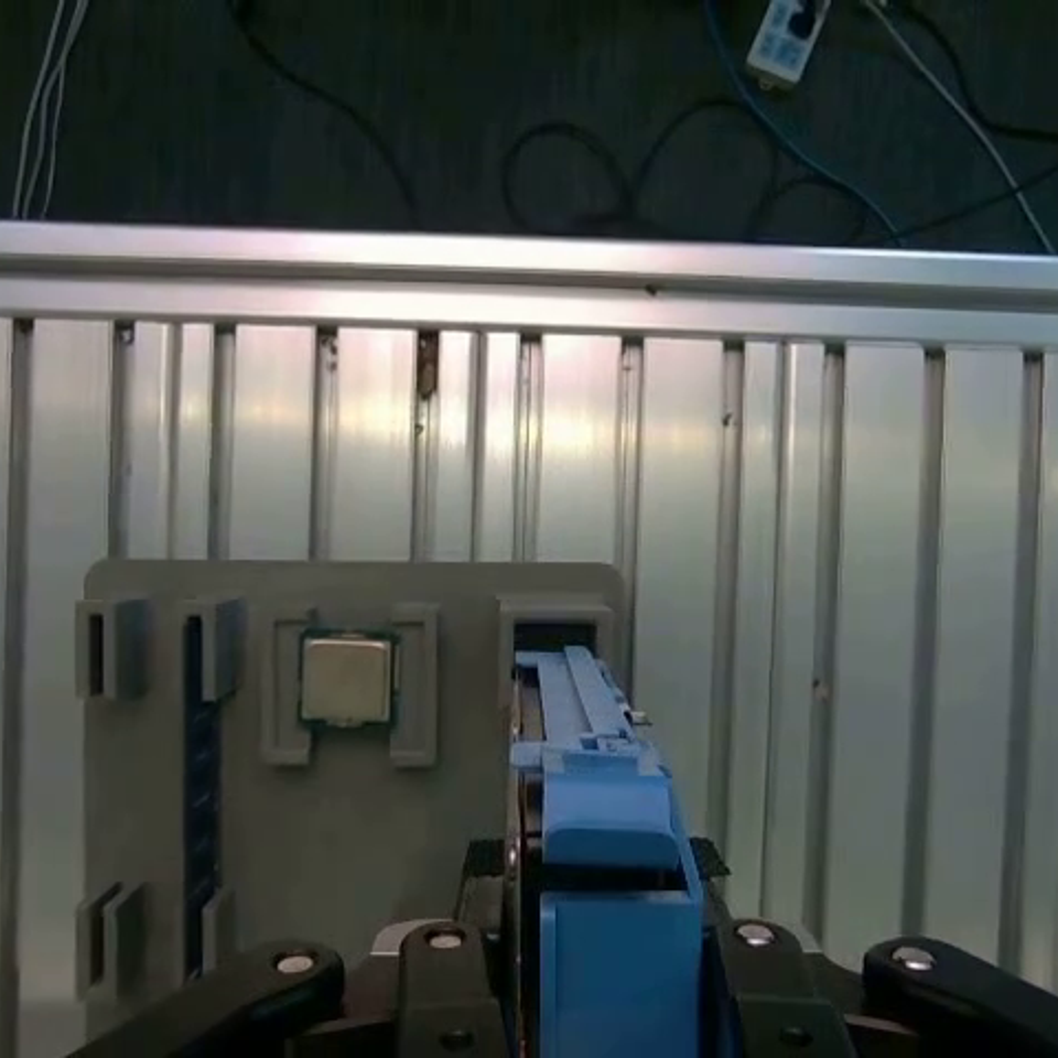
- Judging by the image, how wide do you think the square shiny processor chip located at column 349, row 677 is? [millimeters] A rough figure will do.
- Approx. 34mm.
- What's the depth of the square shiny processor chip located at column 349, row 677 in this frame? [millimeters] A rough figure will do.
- Approx. 321mm.
